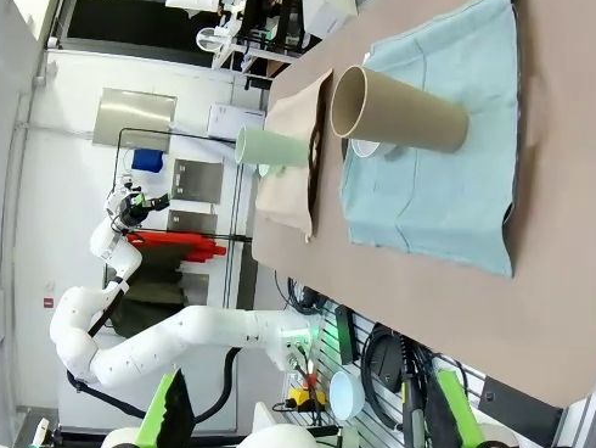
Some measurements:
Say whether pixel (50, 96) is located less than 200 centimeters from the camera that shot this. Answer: no
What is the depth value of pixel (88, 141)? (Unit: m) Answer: approximately 4.232 meters
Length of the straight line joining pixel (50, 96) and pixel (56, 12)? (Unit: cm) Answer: approximately 96.7 centimeters
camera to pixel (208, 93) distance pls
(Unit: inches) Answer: approximately 182.3 inches
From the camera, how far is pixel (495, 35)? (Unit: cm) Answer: approximately 47.1 centimeters
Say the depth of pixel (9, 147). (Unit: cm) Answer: approximately 357.5 centimeters
